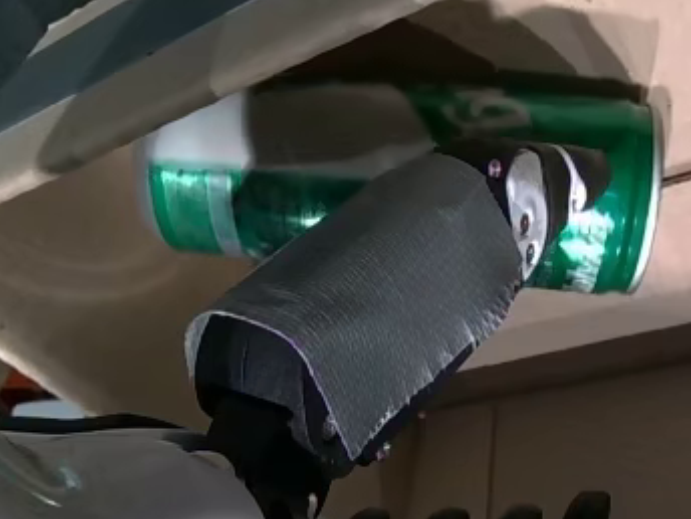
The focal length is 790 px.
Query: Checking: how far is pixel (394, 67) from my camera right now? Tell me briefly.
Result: Maybe 22.6 centimetres.
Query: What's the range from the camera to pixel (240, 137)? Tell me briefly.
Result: It's roughly 21.4 centimetres from the lens.
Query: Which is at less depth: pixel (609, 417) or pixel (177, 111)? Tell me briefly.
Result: Pixel (177, 111) is in front.
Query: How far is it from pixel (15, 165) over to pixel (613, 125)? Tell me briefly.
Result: Close to 13.6 centimetres.
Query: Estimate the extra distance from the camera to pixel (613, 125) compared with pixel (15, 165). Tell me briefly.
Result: Something like 3.8 centimetres.
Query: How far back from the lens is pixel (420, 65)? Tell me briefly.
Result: Its depth is about 22.4 centimetres.
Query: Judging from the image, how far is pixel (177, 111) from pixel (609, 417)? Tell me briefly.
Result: It's about 22.4 centimetres.
